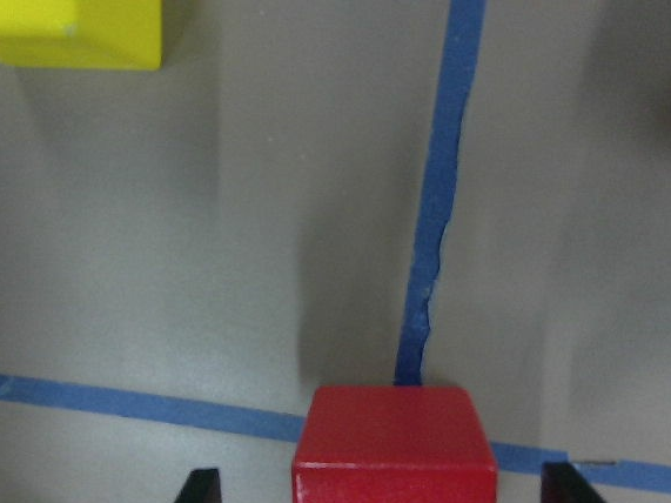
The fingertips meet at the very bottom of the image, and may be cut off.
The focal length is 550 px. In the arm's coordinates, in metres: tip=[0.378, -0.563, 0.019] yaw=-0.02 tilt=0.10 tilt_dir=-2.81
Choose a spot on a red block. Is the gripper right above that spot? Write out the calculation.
Red block: at (396, 467)
Where the gripper would land: (377, 478)
Offset right in the image ≈ 0.005 m
Offset up in the image ≈ 0.017 m
Image right, in the arm's axes = (cos(yaw), sin(yaw)) = (cos(-0.02), sin(-0.02)) = (1.000, -0.020)
Image up, in the arm's axes = (-sin(yaw), cos(yaw)) = (0.020, 1.000)
Move = offset right * image right + offset up * image up = 0.005 * (1.000, -0.020) + 0.017 * (0.020, 1.000) = (0.005, 0.017) m
Target = tip + move = (0.378, -0.563) + (0.005, 0.017) = (0.383, -0.546) m
Distance to move = sqrt(0.005^2 + 0.017^2) = 0.018 m
Lined up (within 0.02 m)? 0.018 < 0.02, so yes
